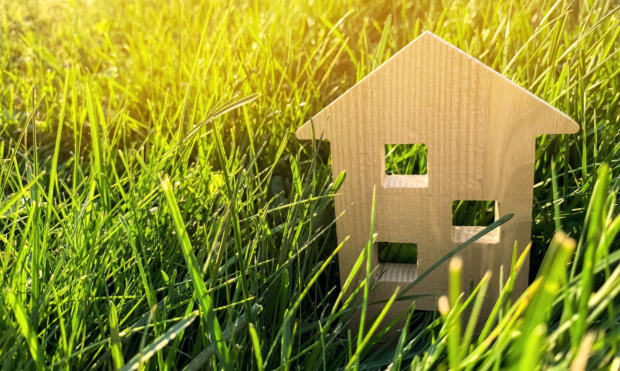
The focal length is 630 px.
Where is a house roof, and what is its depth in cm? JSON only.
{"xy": [541, 113], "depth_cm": 23.6}
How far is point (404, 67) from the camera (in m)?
0.244
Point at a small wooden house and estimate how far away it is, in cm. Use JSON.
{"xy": [457, 164], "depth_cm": 25.3}
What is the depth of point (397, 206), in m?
0.266
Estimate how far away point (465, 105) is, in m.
0.244
